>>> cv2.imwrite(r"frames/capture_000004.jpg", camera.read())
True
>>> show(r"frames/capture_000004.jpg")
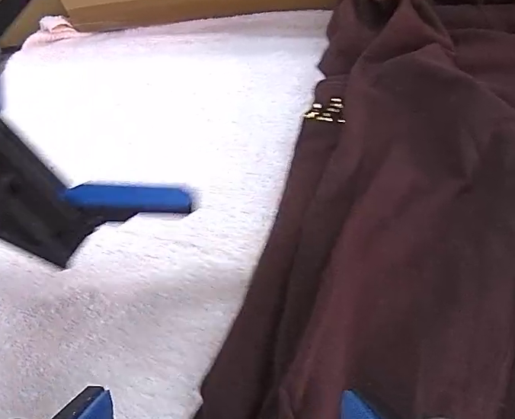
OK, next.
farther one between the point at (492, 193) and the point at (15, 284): the point at (15, 284)
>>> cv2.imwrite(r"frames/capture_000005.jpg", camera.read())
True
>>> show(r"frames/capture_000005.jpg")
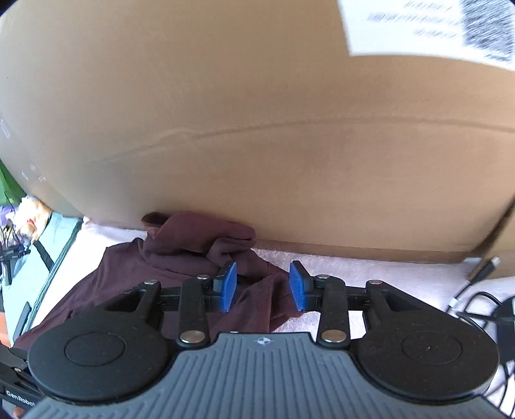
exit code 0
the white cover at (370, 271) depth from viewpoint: 19.9 cm
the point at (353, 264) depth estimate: 21.0 cm
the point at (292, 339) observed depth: 5.7 cm
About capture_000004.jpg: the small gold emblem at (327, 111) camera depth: 36.3 cm
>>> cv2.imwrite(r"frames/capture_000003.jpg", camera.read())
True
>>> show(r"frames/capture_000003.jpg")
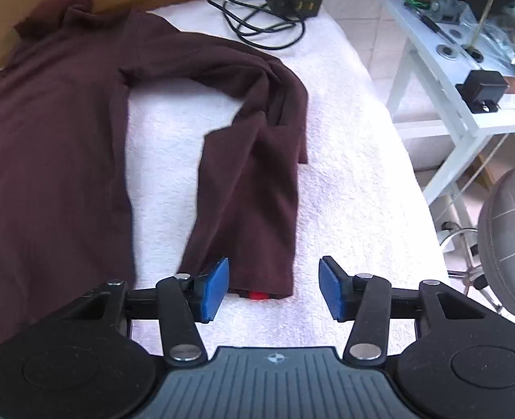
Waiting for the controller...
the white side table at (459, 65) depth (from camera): 24.3 cm
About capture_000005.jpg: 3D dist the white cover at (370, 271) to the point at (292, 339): 16.9 cm
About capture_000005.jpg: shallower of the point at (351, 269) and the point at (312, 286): the point at (312, 286)
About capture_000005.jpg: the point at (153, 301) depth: 7.5 cm
